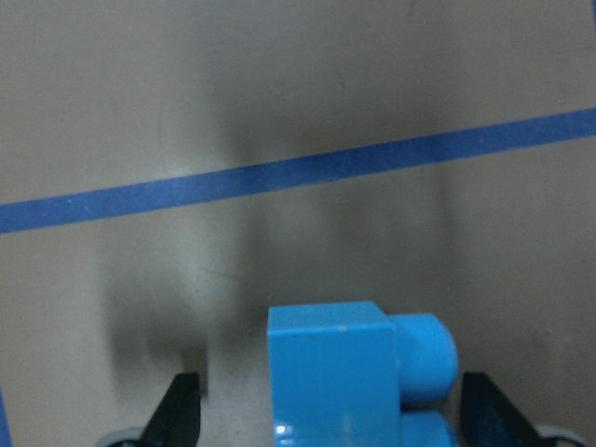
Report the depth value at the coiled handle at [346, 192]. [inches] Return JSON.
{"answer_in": null}
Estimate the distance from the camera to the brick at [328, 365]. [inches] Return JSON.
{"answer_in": 5}
